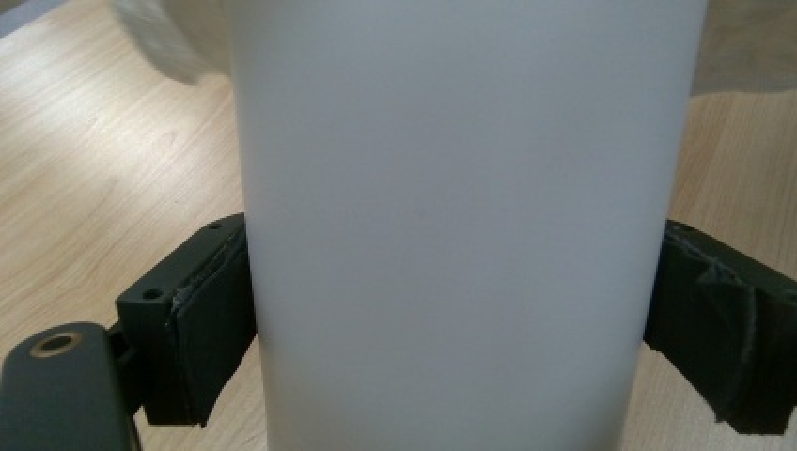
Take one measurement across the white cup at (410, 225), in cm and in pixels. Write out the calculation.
Physical size ≈ 7.0 cm
Edge pixels: (249, 225), (662, 225)
Size in pixels = 662 - 249 = 413 px
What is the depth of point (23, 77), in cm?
30.7
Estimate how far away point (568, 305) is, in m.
0.06
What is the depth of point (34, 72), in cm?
31.0
